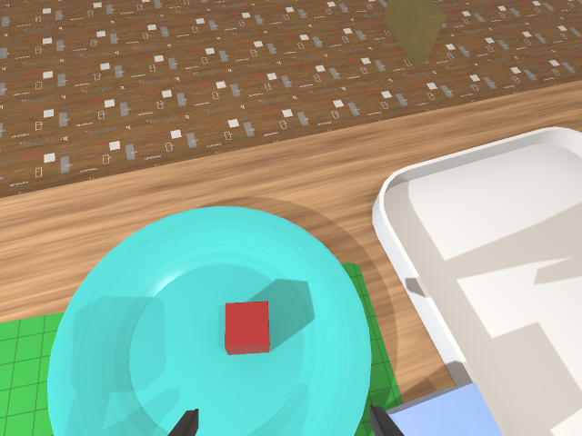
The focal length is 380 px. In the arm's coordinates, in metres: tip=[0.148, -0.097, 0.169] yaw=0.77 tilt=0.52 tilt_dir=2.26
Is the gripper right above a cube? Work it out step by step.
Cube: pixel (246, 328)
Going straight down, the gripper lands at: (277, 420)
Offset right in the picture ≈ -0.021 m
Offset up in the picture ≈ 0.051 m
Picture right, in the arm's axes = (cos(yaw), sin(yaw)) = (cos(0.77), sin(0.77)) = (0.718, 0.696)
Picture up, in the arm's axes = (-sin(yaw), cos(yaw)) = (-0.696, 0.718)
Move = offset right · picture right + offset up · picture up = -0.021 · (0.718, 0.696) + 0.051 · (-0.696, 0.718) = (-0.051, 0.022) m
New position = tip + move = (0.148, -0.097) + (-0.051, 0.022) = (0.097, -0.075) m
Length of the move = √((-0.051)² + 0.022²) = 0.056 m
Lined up (within 0.02 m)? 0.056 ≥ 0.02, so no
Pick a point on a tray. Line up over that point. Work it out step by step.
Tray: pixel (498, 271)
Going straight down, the gripper lands at: (277, 420)
Offset right in the picture ≈ 0.177 m
Offset up in the picture ≈ 0.102 m
Picture right, in the arm's axes = (cos(yaw), sin(yaw)) = (cos(0.77), sin(0.77)) = (0.718, 0.696)
Picture up, in the arm's axes = (-sin(yaw), cos(yaw)) = (-0.696, 0.718)
Move = offset right · picture right + offset up · picture up = 0.177 · (0.718, 0.696) + 0.102 · (-0.696, 0.718) = (0.056, 0.196) m
New position = tip + move = (0.148, -0.097) + (0.056, 0.196) = (0.204, 0.099) m
Length of the move = √(0.056² + 0.196²) = 0.204 m
Lined up already (within 0.02 m)? 0.204 ≥ 0.02, so no
